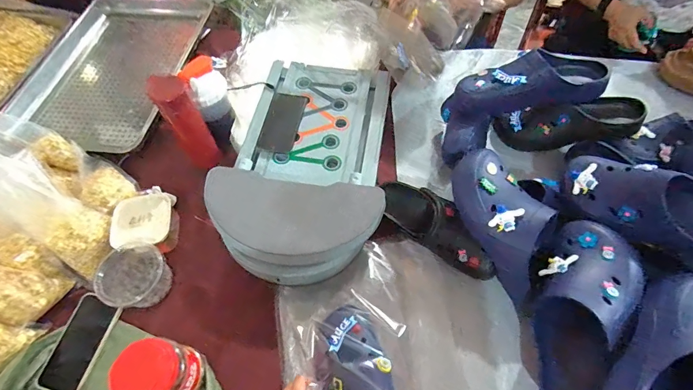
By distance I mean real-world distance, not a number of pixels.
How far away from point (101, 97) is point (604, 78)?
113.2cm

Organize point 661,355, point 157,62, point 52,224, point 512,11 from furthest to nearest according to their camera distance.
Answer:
point 512,11, point 157,62, point 52,224, point 661,355

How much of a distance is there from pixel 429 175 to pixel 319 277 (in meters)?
0.33

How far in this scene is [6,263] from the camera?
61.6 cm

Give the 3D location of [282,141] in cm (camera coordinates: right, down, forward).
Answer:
(-13.4, -11.3, 76.5)

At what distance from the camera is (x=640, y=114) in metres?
0.71

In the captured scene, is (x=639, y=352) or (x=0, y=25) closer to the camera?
(x=639, y=352)

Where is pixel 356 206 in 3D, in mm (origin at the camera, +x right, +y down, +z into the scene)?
(17, 19, 627)

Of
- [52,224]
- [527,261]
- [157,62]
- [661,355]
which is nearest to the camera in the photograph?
[661,355]

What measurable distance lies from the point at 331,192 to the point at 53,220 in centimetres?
51.4

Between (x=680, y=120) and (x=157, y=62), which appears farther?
(x=157, y=62)

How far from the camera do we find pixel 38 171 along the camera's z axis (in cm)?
63.6

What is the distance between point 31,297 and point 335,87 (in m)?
0.69

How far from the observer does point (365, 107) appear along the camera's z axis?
812 mm

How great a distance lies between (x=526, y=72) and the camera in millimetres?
713

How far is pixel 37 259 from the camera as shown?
2.105ft

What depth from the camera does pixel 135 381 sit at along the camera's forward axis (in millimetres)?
492

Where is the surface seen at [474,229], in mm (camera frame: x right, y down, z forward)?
(212, 57, 604)

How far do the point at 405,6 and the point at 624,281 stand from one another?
0.69 metres

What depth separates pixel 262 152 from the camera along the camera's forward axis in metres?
0.75

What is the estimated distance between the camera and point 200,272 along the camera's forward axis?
2.336 ft

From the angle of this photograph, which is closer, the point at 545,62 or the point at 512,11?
the point at 545,62

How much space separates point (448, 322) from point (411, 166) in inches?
13.11
